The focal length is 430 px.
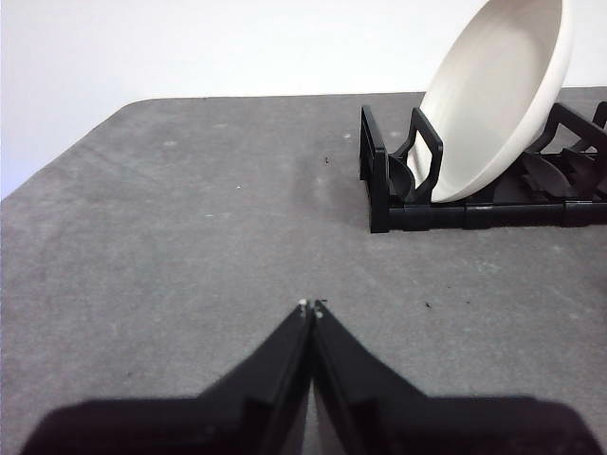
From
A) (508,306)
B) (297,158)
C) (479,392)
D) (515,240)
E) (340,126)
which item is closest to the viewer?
(479,392)

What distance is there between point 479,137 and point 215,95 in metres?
0.49

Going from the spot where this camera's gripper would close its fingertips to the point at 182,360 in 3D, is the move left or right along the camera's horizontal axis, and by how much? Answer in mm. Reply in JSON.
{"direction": "left", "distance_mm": 79}

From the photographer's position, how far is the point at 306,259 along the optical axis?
347 millimetres

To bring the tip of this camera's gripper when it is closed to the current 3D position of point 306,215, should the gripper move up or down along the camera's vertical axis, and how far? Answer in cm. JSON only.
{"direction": "up", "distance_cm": 3.9}

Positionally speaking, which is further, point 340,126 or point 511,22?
point 340,126

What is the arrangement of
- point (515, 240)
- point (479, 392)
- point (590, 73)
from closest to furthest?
point (479, 392)
point (515, 240)
point (590, 73)

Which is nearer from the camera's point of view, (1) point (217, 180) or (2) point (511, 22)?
(2) point (511, 22)

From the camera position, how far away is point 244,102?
70.1cm

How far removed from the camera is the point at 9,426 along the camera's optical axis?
9.16 inches

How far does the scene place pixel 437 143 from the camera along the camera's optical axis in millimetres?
350

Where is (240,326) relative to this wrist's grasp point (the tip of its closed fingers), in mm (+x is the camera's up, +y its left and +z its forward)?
(-39, 47, 155)

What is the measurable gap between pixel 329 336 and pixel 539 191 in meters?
0.37

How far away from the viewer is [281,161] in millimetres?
506

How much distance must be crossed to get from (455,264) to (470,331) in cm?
6.9

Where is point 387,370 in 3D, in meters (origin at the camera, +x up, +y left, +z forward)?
(-0.029, -0.016, 0.089)

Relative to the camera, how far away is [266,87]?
0.72 m

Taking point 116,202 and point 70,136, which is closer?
point 116,202

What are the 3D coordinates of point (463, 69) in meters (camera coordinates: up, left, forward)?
(0.158, -0.152, 0.430)

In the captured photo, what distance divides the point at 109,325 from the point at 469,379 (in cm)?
23.2

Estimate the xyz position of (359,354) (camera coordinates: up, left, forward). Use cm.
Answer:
(-2.8, -1.1, 9.5)

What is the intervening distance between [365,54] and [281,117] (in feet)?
0.60

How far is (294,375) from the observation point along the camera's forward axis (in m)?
0.10

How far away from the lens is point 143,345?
27.7cm

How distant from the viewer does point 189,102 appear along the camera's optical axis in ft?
2.33

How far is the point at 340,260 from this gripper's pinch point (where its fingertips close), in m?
0.21

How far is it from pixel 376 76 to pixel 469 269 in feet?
1.56
